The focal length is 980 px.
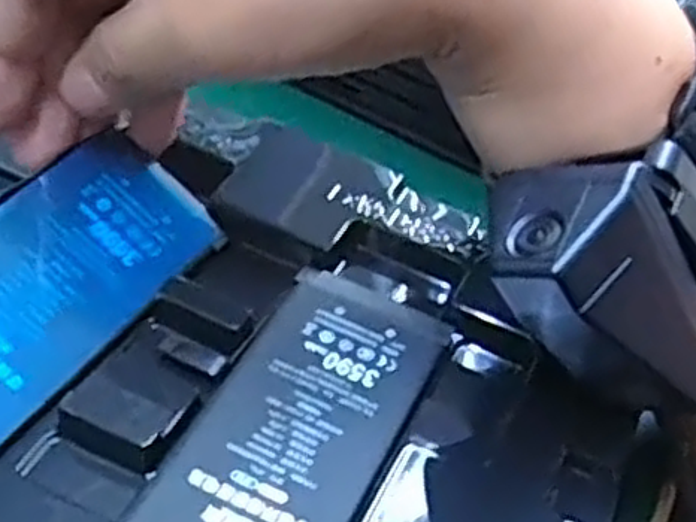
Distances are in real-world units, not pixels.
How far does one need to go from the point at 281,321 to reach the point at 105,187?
5.9 cm

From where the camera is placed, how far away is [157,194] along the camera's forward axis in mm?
272

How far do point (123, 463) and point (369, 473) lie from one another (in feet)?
0.18

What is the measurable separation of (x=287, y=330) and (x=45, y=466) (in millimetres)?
65

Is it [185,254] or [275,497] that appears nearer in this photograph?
[275,497]

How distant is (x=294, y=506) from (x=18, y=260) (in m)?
0.09

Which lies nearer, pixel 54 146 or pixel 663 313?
pixel 663 313

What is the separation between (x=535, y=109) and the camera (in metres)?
0.22

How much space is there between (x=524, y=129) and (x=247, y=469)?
10.2 centimetres

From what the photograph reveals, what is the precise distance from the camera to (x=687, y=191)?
0.673ft

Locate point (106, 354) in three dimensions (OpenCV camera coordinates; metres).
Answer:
(-0.058, 0.023, 0.245)

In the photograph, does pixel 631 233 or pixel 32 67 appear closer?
pixel 631 233

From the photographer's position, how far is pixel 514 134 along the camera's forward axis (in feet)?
0.76

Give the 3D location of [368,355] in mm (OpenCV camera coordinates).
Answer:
(5, 24, 251)

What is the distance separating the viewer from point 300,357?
24.9 cm

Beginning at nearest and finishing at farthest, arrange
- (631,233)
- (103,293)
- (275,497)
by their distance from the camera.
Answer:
(631,233) < (275,497) < (103,293)

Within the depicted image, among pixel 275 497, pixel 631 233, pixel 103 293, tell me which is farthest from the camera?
pixel 103 293

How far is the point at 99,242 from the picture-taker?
0.26 metres

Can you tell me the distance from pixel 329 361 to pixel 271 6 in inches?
3.64

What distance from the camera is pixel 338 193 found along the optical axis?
281 mm

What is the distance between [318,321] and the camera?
257mm

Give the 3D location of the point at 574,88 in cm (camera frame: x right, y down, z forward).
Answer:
(5.2, -3.9, 21.8)

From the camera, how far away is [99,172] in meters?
0.27
